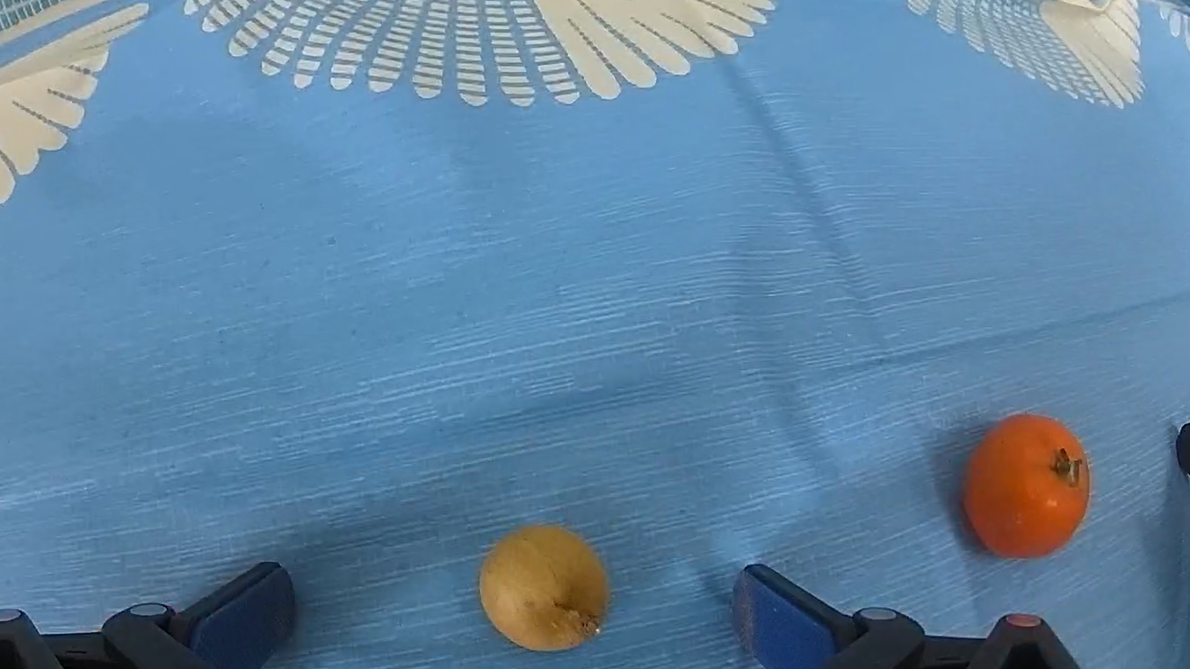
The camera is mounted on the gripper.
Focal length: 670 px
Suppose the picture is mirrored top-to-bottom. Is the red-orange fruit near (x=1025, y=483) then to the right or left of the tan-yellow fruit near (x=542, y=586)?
right

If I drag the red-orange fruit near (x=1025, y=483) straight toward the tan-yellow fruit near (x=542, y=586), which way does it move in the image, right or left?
left

